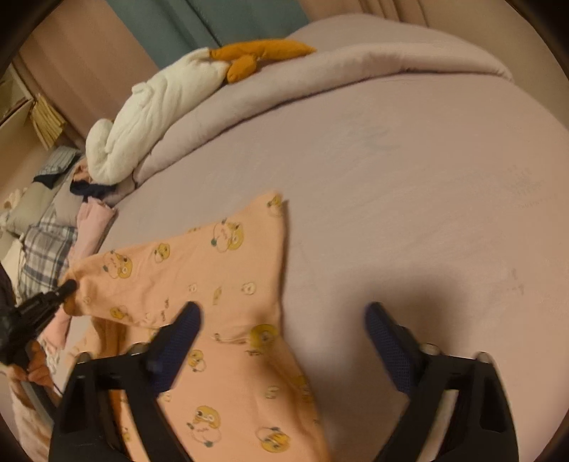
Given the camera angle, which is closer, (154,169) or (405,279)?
(405,279)

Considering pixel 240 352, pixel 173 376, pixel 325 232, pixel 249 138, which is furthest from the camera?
pixel 249 138

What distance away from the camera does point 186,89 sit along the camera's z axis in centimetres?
44.7

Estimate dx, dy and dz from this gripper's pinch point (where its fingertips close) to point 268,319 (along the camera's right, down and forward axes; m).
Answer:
(-0.014, 0.025, 0.045)

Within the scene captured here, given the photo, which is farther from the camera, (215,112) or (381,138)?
(215,112)

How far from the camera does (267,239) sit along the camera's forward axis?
214 mm

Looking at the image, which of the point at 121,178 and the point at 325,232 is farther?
the point at 121,178

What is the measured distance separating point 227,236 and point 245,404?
0.180 metres

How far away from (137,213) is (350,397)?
54.7 centimetres

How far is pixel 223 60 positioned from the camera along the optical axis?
1.551ft

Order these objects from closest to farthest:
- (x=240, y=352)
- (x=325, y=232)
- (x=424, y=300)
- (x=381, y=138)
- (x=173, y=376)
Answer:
(x=173, y=376)
(x=424, y=300)
(x=240, y=352)
(x=325, y=232)
(x=381, y=138)

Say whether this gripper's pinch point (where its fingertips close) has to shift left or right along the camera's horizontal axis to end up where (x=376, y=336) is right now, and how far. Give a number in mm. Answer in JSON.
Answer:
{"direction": "right", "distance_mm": 42}

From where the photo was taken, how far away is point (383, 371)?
0.403 ft

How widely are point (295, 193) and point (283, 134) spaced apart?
148mm

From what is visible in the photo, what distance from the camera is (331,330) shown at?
15.5 cm

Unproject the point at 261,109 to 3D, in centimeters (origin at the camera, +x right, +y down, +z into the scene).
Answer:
(-4.7, -28.2, 39.8)

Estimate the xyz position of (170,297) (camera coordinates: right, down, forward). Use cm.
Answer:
(-14.0, 6.6, 23.9)

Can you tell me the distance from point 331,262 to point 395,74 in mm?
440

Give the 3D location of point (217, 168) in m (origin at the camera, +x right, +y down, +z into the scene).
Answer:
(-0.119, -0.136, 0.362)

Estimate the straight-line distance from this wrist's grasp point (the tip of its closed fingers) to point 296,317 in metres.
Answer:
0.048

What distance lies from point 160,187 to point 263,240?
384 millimetres

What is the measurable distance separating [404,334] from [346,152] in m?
0.231

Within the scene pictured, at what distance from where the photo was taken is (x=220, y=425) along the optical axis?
0.454 ft

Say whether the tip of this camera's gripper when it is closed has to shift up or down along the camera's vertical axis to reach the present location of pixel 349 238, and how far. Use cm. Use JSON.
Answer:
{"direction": "up", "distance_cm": 4.1}

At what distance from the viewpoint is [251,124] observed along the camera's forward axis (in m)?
0.401

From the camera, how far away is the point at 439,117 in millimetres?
214

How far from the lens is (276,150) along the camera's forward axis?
308 mm
